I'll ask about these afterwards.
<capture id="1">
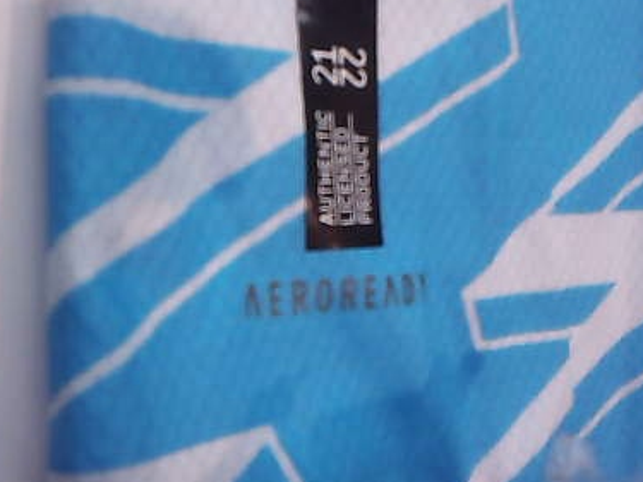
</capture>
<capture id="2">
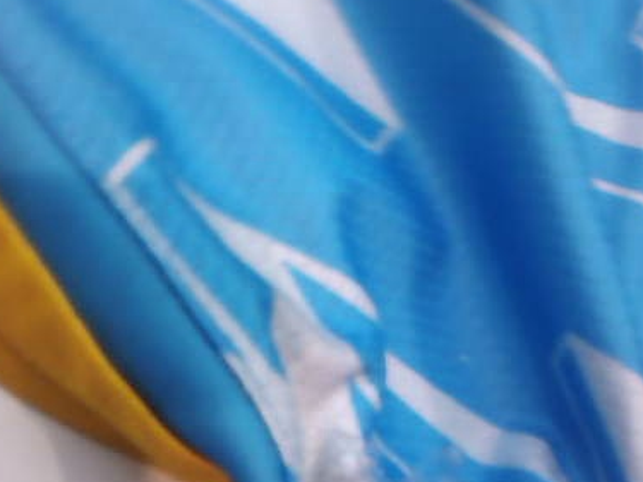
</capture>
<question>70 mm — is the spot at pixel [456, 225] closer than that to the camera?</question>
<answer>Nope.</answer>
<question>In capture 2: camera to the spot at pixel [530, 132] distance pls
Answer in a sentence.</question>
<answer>Seen from the camera, the spot at pixel [530, 132] lies at a depth of 145 mm.</answer>
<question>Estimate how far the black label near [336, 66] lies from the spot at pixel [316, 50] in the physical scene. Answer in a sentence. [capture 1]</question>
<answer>In the real scene, the spot at pixel [316, 50] and the black label near [336, 66] are separated by 4 mm, point to point.</answer>
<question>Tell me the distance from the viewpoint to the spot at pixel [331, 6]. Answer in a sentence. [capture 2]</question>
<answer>Seen from the camera, the spot at pixel [331, 6] lies at a depth of 154 mm.</answer>
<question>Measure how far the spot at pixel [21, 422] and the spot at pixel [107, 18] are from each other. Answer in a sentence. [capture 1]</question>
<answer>The 3D distance between the spot at pixel [21, 422] and the spot at pixel [107, 18] comes to 56 mm.</answer>
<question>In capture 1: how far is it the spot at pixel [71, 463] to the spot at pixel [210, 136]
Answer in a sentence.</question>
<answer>The distance separating the spot at pixel [71, 463] and the spot at pixel [210, 136] is roughly 50 mm.</answer>
